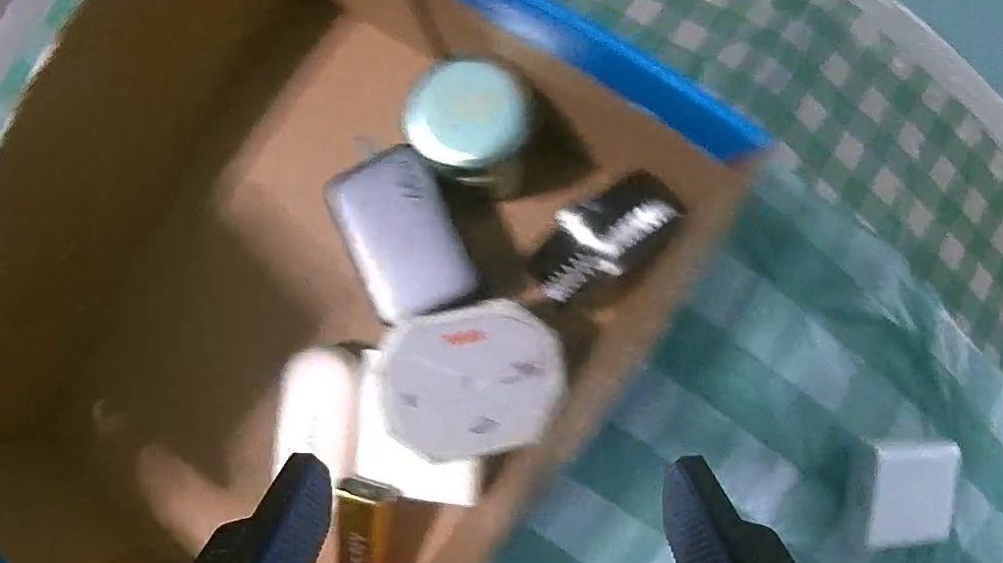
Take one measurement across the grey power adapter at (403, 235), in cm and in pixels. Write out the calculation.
True size ≈ 4.2 cm
Endpoints: (350, 260), (450, 215)
Size in pixels = √((450 - 350)² + (260 - 215)²) = 110 px
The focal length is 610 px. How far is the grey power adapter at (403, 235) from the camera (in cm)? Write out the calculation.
Depth = focal length × true size / size in pixels = 610 × 4.2 / 110 = 23.3 cm
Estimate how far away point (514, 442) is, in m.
0.211
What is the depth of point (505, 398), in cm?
21.0
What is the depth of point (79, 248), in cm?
23.8
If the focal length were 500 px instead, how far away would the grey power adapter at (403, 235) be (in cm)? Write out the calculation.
Depth = focal length × true size / size in pixels = 500 × 4.2 / 110 = 19.1 cm
